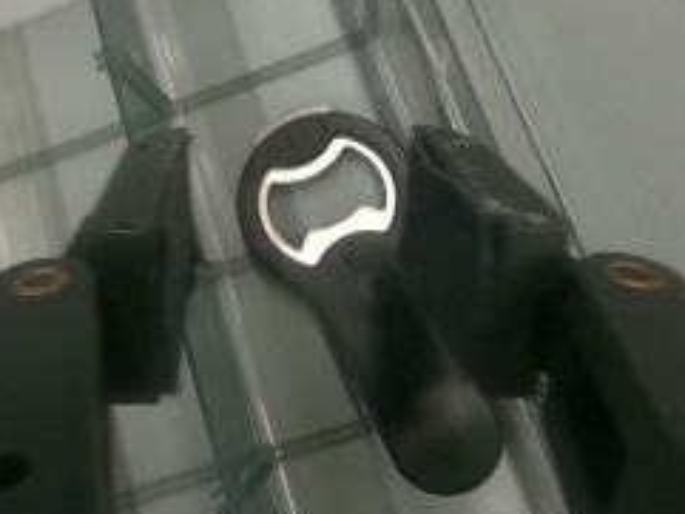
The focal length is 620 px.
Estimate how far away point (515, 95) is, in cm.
16.1
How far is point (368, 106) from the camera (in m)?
0.168
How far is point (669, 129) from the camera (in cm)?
15.2
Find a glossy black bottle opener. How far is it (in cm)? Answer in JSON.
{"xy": [424, 404], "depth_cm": 14.1}
